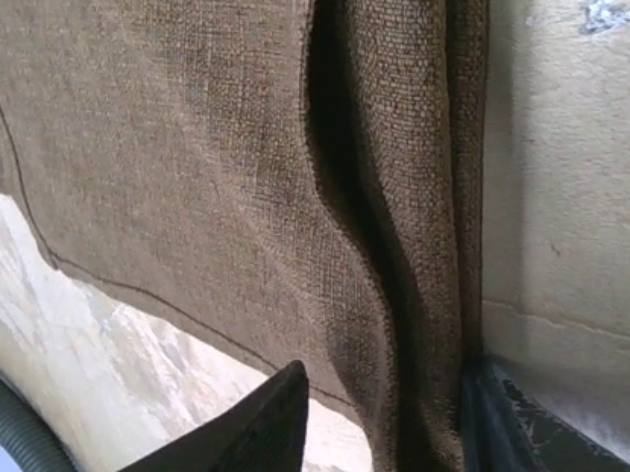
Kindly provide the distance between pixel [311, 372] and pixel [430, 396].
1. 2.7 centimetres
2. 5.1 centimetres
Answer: 2. 5.1 centimetres
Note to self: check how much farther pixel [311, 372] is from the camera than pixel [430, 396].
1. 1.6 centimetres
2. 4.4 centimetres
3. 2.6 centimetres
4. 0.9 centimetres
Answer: 2. 4.4 centimetres
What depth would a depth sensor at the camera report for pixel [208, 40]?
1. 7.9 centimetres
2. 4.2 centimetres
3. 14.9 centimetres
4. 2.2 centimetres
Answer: 3. 14.9 centimetres
